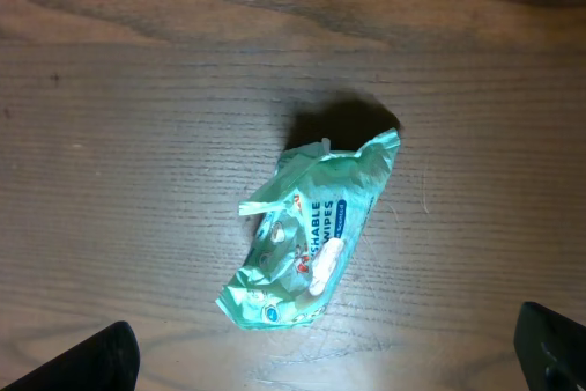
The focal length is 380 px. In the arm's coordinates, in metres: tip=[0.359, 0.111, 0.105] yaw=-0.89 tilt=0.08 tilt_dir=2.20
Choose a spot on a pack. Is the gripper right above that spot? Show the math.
Pack: at (308, 237)
Spot straight below the gripper: (328, 221)
Offset right in the picture ~ -0.008 m
Offset up in the picture ~ -0.007 m
Picture right, in the arm's axes = (cos(yaw), sin(yaw)) = (cos(-0.89), sin(-0.89)) = (0.629, -0.777)
Picture up, in the arm's axes = (-sin(yaw), cos(yaw)) = (0.777, 0.629)
Move = offset right * picture right + offset up * picture up = -0.008 * (0.629, -0.777) + (-0.007) * (0.777, 0.629) = (-0.010, 0.002) m
Target = tip + move = (0.359, 0.111) + (-0.010, 0.002) = (0.349, 0.113) m
Distance to move = sqrt((-0.010)**2 + 0.002**2) = 0.010 m
Lined up (within 0.02 m)? 0.010 < 0.02, so yes
